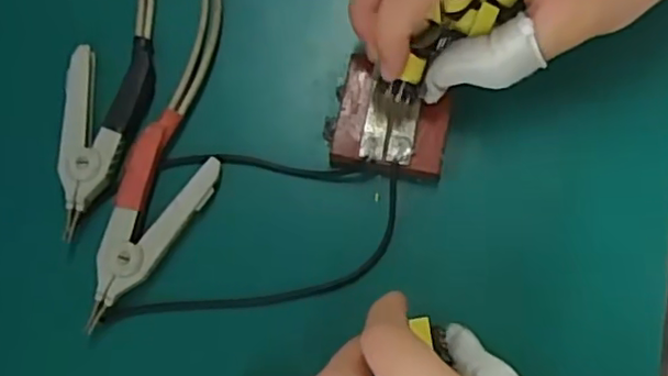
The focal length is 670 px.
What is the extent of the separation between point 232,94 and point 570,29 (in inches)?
5.87

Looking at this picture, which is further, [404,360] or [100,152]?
[100,152]

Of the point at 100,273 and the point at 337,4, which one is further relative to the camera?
the point at 337,4

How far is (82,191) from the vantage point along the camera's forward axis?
289 mm

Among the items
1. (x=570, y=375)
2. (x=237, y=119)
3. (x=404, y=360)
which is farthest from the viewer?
(x=237, y=119)

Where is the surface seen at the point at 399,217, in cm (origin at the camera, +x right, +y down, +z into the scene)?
(2.9, 1.3, 29.6)

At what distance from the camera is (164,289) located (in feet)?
0.95

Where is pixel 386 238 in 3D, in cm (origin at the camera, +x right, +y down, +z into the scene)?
(2.3, 2.2, 29.4)

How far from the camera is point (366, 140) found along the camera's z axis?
0.29m

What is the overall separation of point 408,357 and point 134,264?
0.414 feet

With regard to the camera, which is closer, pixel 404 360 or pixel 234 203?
pixel 404 360

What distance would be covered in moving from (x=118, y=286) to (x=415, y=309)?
0.411ft

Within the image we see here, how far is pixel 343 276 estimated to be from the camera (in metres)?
0.29

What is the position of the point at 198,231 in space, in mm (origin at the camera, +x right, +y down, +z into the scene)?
(-60, 19, 296)

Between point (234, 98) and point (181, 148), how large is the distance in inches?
1.34

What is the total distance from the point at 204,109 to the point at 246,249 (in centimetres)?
6.7

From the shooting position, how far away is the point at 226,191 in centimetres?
29.9

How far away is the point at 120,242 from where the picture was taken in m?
0.28

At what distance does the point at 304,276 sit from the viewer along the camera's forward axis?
0.29m

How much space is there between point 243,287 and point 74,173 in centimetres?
8.8

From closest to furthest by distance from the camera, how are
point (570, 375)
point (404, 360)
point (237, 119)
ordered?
point (404, 360) < point (570, 375) < point (237, 119)

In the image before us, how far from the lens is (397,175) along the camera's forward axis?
0.974ft

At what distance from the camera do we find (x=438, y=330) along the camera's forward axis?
0.28 m
